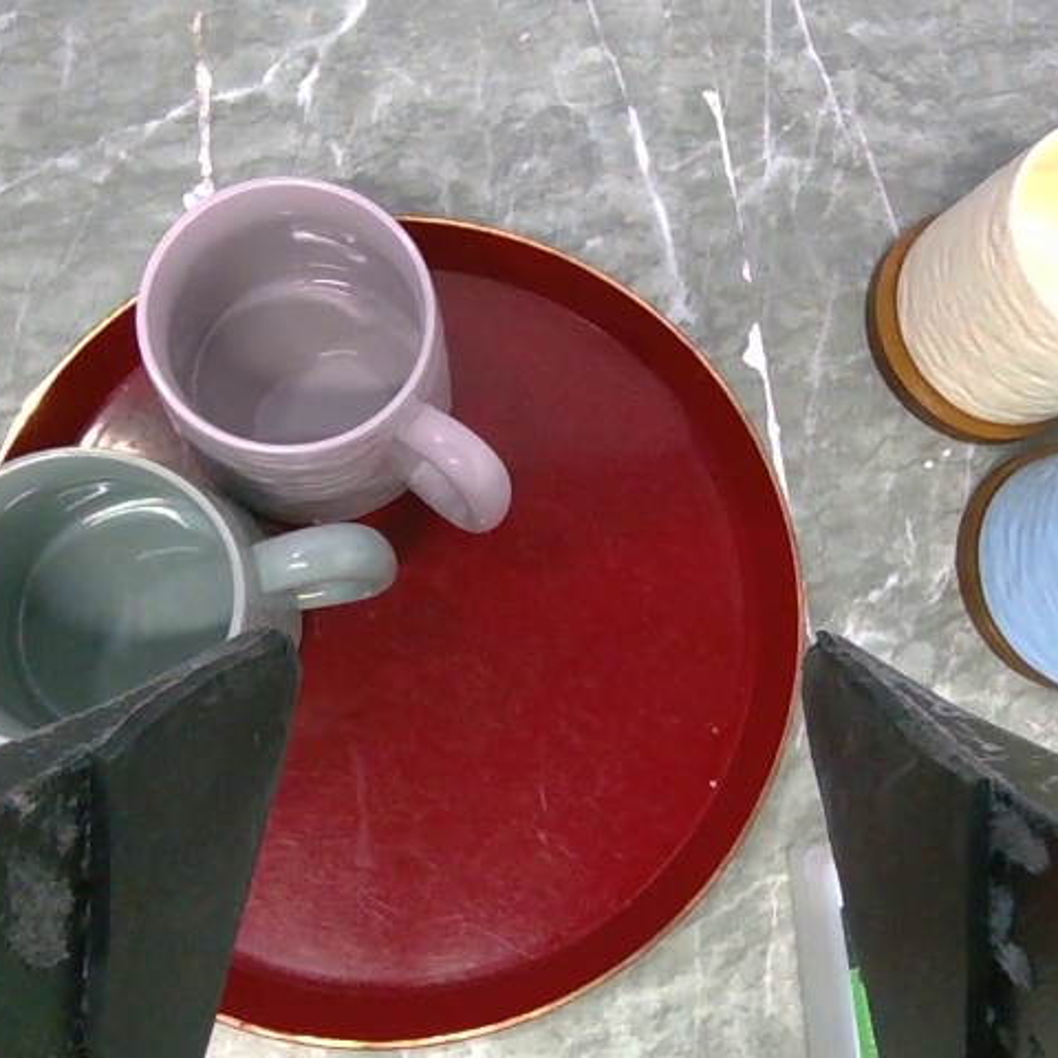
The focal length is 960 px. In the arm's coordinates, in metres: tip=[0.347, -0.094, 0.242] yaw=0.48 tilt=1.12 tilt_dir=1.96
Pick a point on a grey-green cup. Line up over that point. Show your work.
Grey-green cup: pixel (69, 589)
Where the gripper would land: (461, 709)
Error right in the picture ≈ -0.143 m
Error up in the picture ≈ 0.038 m
Picture right, in the arm's axes = (cos(yaw), sin(yaw)) = (cos(0.48), sin(0.48)) = (0.887, 0.462)
Picture up, in the arm's axes = (-sin(yaw), cos(yaw)) = (-0.462, 0.887)
Move = error right · picture right + error up · picture up = -0.143 · (0.887, 0.462) + 0.038 · (-0.462, 0.887) = (-0.144, -0.032) m
Goal = tip + move = (0.347, -0.094) + (-0.144, -0.032) = (0.203, -0.126) m
Length of the move = √((-0.144)² + (-0.032)²) = 0.148 m
Already lined up (within 0.02 m)? 0.148 ≥ 0.02, so no
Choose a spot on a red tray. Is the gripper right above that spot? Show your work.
Red tray: pixel (578, 662)
Where the gripper would land: (461, 709)
Error right in the picture ≈ 0.045 m
Error up in the picture ≈ 0.019 m
Picture right, in the arm's axes = (cos(yaw), sin(yaw)) = (cos(0.48), sin(0.48)) = (0.887, 0.462)
Picture up, in the arm's axes = (-sin(yaw), cos(yaw)) = (-0.462, 0.887)
Move = error right · picture right + error up · picture up = 0.045 · (0.887, 0.462) + 0.019 · (-0.462, 0.887) = (0.031, 0.038) m
Goal = tip + move = (0.347, -0.094) + (0.031, 0.038) = (0.378, -0.056) m
Length of the move = √(0.031² + 0.038²) = 0.049 m
Lined up (within 0.02 m)? 0.049 ≥ 0.02, so no
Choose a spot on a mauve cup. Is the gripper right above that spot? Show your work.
Mauve cup: pixel (292, 342)
Where the gripper would land: (461, 709)
Error right in the picture ≈ -0.072 m
Error up in the picture ≈ 0.138 m
Picture right, in the arm's axes = (cos(yaw), sin(yaw)) = (cos(0.48), sin(0.48)) = (0.887, 0.462)
Picture up, in the arm's axes = (-sin(yaw), cos(yaw)) = (-0.462, 0.887)
Move = error right · picture right + error up · picture up = -0.072 · (0.887, 0.462) + 0.138 · (-0.462, 0.887) = (-0.128, 0.089) m
Goal = tip + move = (0.347, -0.094) + (-0.128, 0.089) = (0.219, -0.005) m
Length of the move = √((-0.128)² + 0.089²) = 0.156 m
Lined up (within 0.02 m)? 0.156 ≥ 0.02, so no
